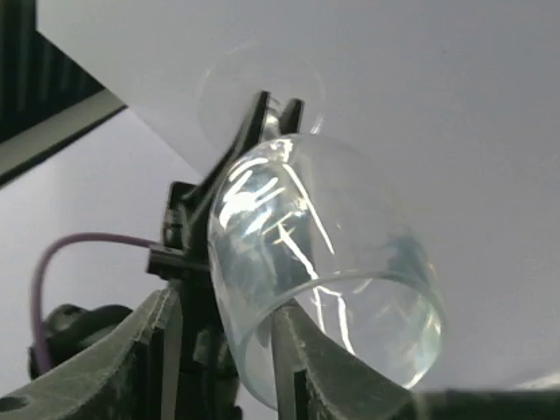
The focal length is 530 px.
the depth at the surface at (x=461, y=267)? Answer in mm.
roughly 878 mm
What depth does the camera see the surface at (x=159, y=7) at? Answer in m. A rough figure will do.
roughly 0.91 m
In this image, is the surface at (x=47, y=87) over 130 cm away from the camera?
yes
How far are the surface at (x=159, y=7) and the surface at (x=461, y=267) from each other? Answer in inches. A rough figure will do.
roughly 27 in
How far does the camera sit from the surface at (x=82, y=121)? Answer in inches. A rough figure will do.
roughly 131 in
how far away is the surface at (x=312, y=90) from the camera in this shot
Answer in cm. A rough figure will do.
roughly 84 cm
